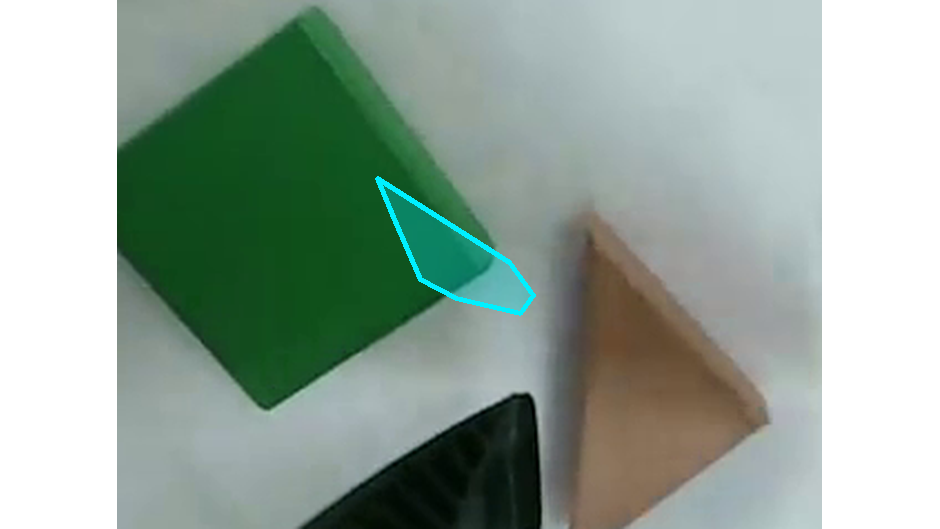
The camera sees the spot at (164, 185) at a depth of 0.122 m.
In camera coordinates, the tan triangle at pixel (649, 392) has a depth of 0.137 m.
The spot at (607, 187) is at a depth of 0.133 m.
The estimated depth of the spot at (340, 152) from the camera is 0.120 m.
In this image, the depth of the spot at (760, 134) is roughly 0.129 m.
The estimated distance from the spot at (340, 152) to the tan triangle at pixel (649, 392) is 0.053 m.
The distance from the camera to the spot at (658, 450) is 0.141 m.
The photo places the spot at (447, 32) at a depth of 0.125 m.
